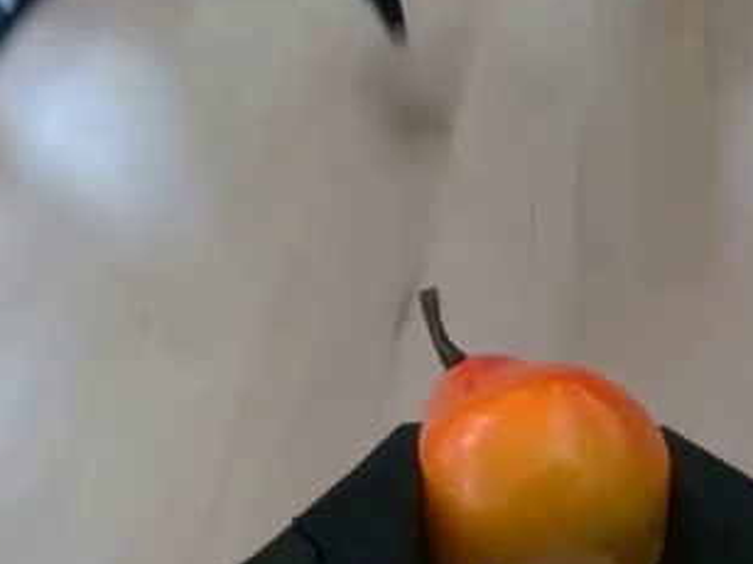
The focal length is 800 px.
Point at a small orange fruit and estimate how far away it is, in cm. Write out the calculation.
Location: (543, 445)
Endpoints: (420, 454), (668, 454)
Apparent size = 668 − 420 = 248 px
Actual size ≈ 2.8 cm
Distance from the camera = focal length × actual size ÷ apparent size = 800 × 2.8 ÷ 248 = 9.0 cm
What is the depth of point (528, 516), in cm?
8.5
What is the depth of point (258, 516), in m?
0.217
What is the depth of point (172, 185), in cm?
30.3
